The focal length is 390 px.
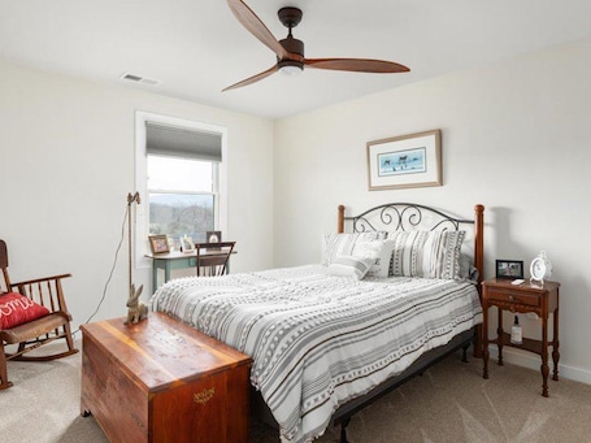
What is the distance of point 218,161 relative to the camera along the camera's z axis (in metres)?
4.81

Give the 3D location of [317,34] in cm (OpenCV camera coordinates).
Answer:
(16, -132, 276)

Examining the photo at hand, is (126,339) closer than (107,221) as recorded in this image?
Yes

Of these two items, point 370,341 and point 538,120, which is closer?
point 370,341

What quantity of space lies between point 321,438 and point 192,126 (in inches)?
141

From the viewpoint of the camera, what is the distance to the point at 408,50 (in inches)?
120

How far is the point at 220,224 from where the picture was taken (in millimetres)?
4826

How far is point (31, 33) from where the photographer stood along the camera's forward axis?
2846mm

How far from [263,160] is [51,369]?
3.27 m

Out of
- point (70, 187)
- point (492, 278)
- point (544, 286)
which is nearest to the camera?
point (544, 286)

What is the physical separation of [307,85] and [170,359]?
293cm

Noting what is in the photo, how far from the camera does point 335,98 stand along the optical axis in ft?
14.1

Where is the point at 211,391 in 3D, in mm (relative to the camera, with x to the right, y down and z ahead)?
(-369, 747, 1744)

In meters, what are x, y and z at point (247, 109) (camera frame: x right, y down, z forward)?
(-0.59, -1.37, 4.83)

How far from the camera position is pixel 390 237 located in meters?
3.58

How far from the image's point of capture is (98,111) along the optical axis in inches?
154

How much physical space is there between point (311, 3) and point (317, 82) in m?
1.45

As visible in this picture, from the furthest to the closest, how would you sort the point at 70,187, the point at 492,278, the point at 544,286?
the point at 70,187
the point at 492,278
the point at 544,286

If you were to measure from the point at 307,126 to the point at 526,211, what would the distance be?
2.73m

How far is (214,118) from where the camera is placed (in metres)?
4.74

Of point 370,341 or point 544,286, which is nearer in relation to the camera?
point 370,341

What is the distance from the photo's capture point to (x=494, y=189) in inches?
129

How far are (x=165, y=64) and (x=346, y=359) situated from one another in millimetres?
2845
